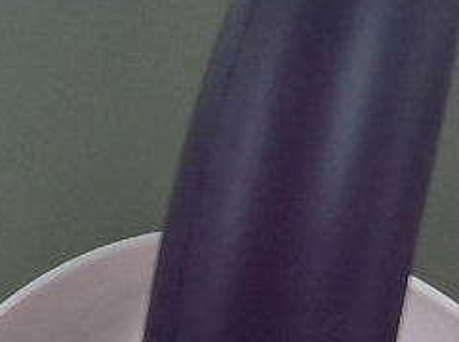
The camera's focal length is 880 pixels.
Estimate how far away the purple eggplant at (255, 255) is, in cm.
9.6
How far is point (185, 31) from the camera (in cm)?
28.7
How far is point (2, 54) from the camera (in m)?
0.300
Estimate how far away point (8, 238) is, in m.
0.289
